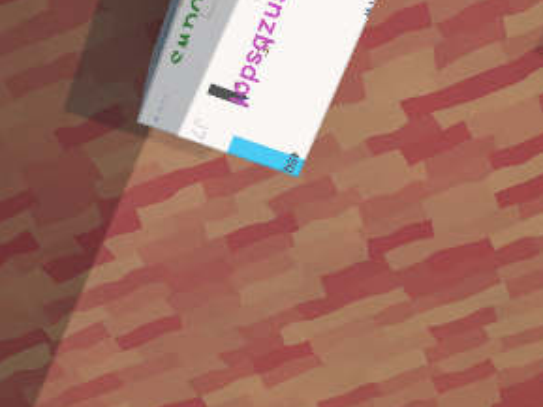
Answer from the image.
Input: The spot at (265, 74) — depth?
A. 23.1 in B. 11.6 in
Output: B
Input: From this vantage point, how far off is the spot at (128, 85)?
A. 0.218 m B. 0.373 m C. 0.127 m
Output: B
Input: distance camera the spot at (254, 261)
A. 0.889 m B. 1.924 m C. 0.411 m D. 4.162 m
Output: C
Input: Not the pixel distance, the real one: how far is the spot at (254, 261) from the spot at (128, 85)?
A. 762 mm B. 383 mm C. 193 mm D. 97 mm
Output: D
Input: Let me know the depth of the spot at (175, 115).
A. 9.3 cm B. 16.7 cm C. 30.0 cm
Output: C
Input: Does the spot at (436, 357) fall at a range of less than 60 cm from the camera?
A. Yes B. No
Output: A
